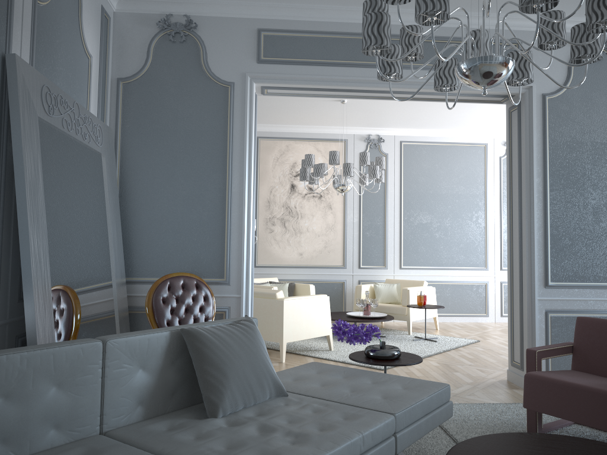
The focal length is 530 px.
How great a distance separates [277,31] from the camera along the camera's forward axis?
3794 millimetres

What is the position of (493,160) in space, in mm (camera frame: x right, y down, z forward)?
(2766, -837, 7652)

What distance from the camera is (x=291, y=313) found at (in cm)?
475

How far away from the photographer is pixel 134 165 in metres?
3.68

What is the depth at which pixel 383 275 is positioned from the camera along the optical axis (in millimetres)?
7427

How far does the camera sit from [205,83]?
12.3 feet

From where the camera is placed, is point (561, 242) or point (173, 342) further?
point (561, 242)

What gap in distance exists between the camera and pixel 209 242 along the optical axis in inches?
145

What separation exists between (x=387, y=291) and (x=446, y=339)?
1.10 metres

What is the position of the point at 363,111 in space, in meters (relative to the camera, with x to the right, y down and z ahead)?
(0.75, -1.35, 6.59)

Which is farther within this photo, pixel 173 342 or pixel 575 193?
pixel 575 193

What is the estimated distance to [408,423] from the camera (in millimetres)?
2091

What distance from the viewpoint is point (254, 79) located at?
3792 mm

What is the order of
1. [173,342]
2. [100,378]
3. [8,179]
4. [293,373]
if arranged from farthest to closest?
1. [293,373]
2. [8,179]
3. [173,342]
4. [100,378]

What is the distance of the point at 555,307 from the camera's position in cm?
383

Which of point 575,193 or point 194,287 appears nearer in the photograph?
point 194,287

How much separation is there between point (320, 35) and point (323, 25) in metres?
0.08

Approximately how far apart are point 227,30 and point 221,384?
2.70 meters

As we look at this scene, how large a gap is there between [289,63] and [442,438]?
2.64 meters

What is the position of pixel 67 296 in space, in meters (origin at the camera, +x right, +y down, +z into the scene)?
(-1.14, 0.38, 2.55)

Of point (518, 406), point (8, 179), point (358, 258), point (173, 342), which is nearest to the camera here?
point (173, 342)

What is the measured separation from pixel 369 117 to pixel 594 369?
4.58m

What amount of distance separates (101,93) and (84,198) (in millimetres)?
923
